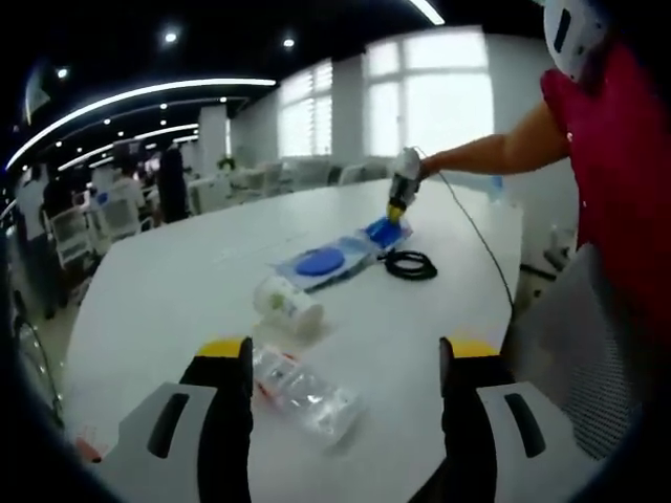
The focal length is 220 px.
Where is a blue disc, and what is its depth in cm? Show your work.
Position in the image: (322, 261)
Edges: (295, 270), (343, 254)
Size in the image = sqrt((343 - 295)**2 + (270 - 254)**2) = 51 px
Real size ~ 10.7 cm
Distance = focal length * real size / size in the image = 220 * 10.7 / 51 = 46.2 cm
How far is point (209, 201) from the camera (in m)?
2.570
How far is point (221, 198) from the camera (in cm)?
269.1
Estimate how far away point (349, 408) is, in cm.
17.8
